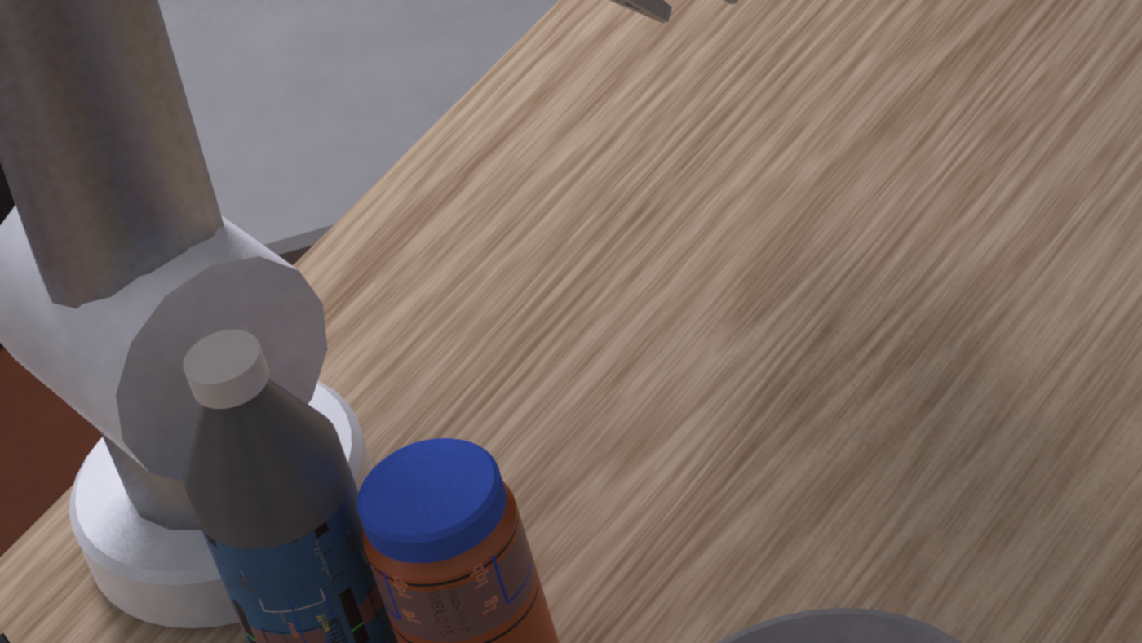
From where the picture was taken, point [159, 583] is about 125cm away.
Seen from the camera, the jar located at [451, 547] lies at a depth of 112cm.
Along the camera's viewing axis, the bottle located at [276, 503] is 113cm out.
Of point [375, 450] and point [407, 581], the more distant from the viewpoint is point [375, 450].
Measured from the camera, the farther of point [90, 441] and point [865, 462] is point [90, 441].
Point [309, 515] lies at roughly 114cm from the camera.
distance from the bottle located at [276, 503] to the jar located at [451, 547] is roughly 7cm
Looking through the camera, point [227, 641] is about 126cm away.
